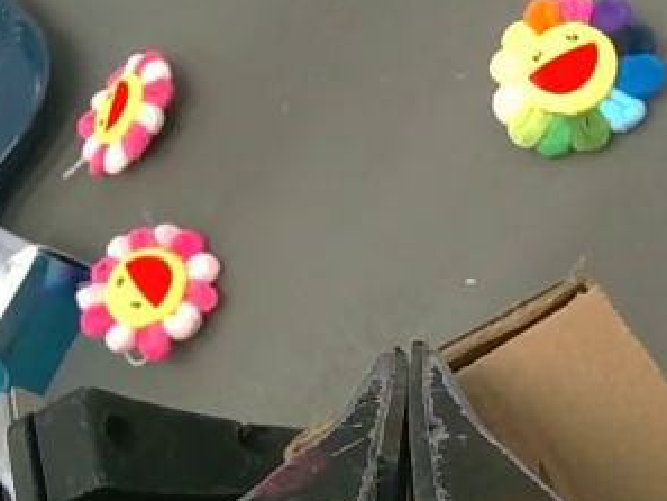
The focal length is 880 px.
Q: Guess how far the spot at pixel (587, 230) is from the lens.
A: The camera is 34.0 cm from the spot at pixel (587, 230).
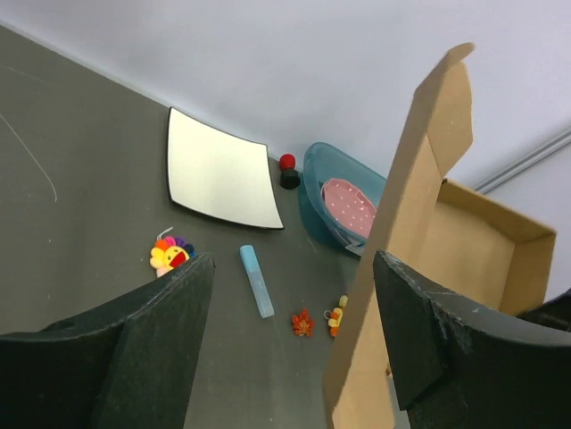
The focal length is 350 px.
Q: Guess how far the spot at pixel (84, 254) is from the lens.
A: The camera is 41.7 cm from the spot at pixel (84, 254).
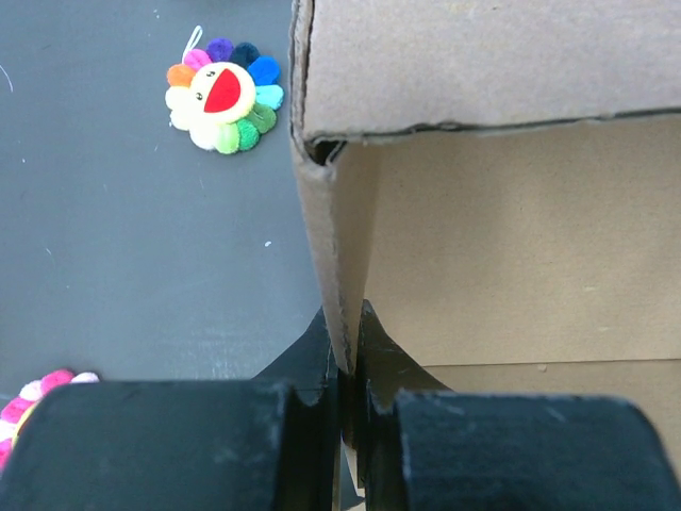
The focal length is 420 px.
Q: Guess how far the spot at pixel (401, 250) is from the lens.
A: The camera is 16.7 cm from the spot at pixel (401, 250).
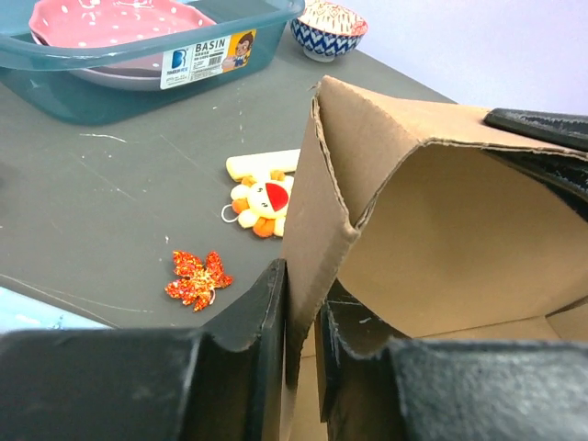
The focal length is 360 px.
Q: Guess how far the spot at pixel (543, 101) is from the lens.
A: The camera is 52.2 cm from the spot at pixel (543, 101).
